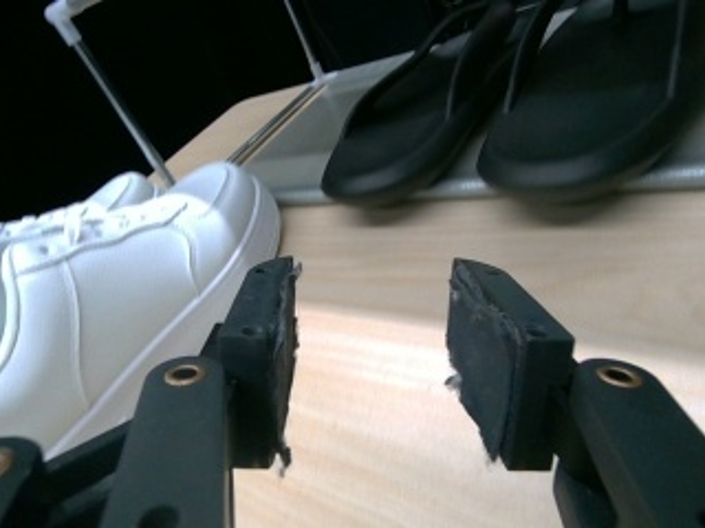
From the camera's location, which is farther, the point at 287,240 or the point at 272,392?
the point at 287,240

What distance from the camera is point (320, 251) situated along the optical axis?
309mm

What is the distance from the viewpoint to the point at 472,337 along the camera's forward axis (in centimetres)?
8.8

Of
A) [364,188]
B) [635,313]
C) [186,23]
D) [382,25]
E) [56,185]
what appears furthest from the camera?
[382,25]

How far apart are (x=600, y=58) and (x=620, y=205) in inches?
3.87

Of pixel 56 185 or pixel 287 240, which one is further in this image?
pixel 56 185

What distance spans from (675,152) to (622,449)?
0.232 metres

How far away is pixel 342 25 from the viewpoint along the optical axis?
183.2cm

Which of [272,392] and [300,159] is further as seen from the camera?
[300,159]

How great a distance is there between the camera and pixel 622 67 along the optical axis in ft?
0.851

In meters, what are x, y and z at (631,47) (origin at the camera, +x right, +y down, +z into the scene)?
(0.155, -0.121, 0.272)

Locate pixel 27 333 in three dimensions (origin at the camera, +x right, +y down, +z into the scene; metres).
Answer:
(-0.139, 0.030, 0.197)

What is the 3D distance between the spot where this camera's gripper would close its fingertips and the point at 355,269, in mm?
168

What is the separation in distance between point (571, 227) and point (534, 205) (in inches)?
1.11

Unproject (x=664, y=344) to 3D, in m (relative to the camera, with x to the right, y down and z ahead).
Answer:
(0.111, 0.029, 0.175)

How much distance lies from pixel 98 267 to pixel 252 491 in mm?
128

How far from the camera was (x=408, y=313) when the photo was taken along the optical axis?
0.237 metres

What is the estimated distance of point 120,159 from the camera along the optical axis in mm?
1201

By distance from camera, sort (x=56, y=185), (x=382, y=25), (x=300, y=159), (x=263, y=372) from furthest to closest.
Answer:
(x=382, y=25), (x=56, y=185), (x=300, y=159), (x=263, y=372)

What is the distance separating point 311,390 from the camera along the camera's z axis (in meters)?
0.223

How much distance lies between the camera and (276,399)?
2.97 inches

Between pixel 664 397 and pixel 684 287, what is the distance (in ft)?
0.492

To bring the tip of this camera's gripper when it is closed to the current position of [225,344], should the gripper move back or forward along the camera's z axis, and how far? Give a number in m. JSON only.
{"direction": "back", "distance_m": 0.041}

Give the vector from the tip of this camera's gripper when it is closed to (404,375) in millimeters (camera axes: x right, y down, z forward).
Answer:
(19, 42, 97)

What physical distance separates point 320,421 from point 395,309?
2.65 inches

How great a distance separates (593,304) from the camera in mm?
199

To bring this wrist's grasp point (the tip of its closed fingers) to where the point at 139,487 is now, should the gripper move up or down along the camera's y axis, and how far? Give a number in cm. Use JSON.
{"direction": "down", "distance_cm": 1.7}
